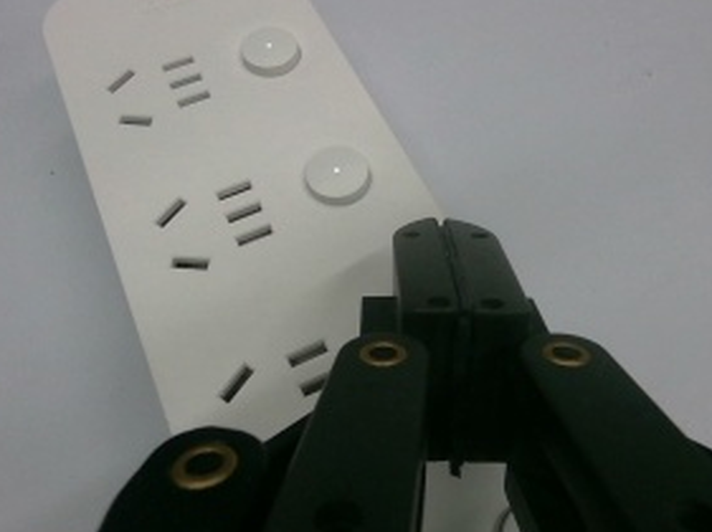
**Question:** Suppose the frame gets spun around a half turn. Would the round button near x=335, y=178 then be to the right or left of the power strip? Answer in JSON.
**Answer:** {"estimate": "left"}

**Question:** After swapping the round button near x=335, y=178 with the power strip, is the power strip on the right or left side of the round button near x=335, y=178, as seen by the camera? Answer in JSON.
**Answer:** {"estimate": "right"}

